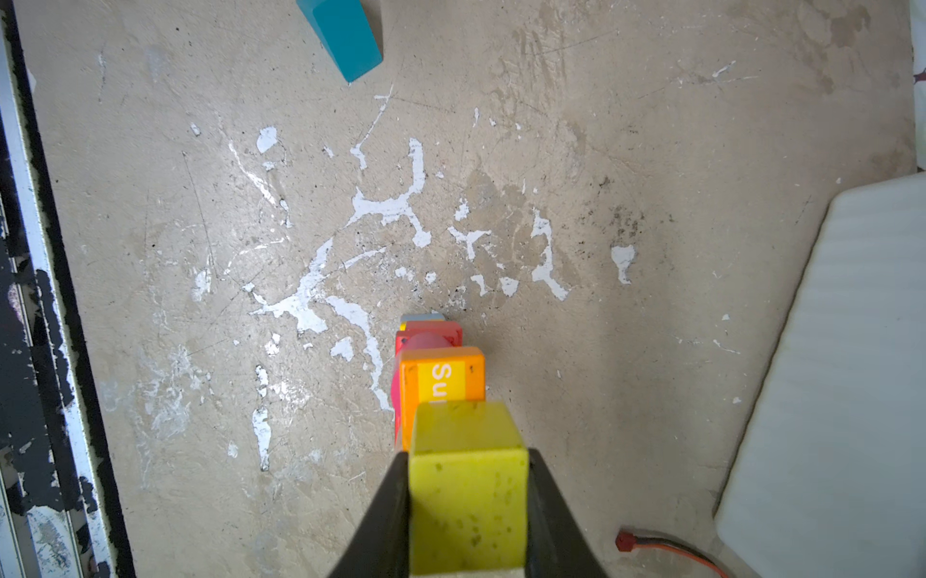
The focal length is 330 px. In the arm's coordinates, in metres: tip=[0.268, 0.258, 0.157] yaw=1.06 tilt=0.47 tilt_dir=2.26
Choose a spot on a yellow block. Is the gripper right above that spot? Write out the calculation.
Yellow block: pixel (468, 500)
Going straight down, the gripper lands at: (458, 472)
Gap right in the image ≈ -0.002 m
Gap up in the image ≈ 0.006 m (as if seen from straight overhead; perspective puts the point's pixel below the landing spot)
Image right, in the arm's axes = (cos(yaw), sin(yaw)) = (cos(1.06), sin(1.06)) = (0.489, 0.872)
Image up, in the arm's axes = (-sin(yaw), cos(yaw)) = (-0.872, 0.489)
Move = gap right · image right + gap up · image up = -0.002 · (0.489, 0.872) + 0.006 · (-0.872, 0.489) = (-0.006, 0.001) m
New position = tip + move = (0.268, 0.258) + (-0.006, 0.001) = (0.262, 0.259) m
Distance to move = √((-0.006)² + 0.001²) = 0.006 m
Lined up (within 0.02 m)? 0.006 < 0.02, so yes
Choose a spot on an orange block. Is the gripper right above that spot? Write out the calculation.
Orange block: pixel (444, 381)
Going straight down, the gripper lands at: (458, 472)
Gap right in the image ≈ -0.003 m
Gap up in the image ≈ 0.021 m
Image right, in the arm's axes = (cos(yaw), sin(yaw)) = (cos(1.06), sin(1.06)) = (0.489, 0.872)
Image up, in the arm's axes = (-sin(yaw), cos(yaw)) = (-0.872, 0.489)
Move = gap right · image right + gap up · image up = -0.003 · (0.489, 0.872) + 0.021 · (-0.872, 0.489) = (-0.020, 0.008) m
New position = tip + move = (0.268, 0.258) + (-0.020, 0.008) = (0.248, 0.266) m
Distance to move = √((-0.020)² + 0.008²) = 0.022 m
Lined up (within 0.02 m)? 0.022 ≥ 0.02, so no
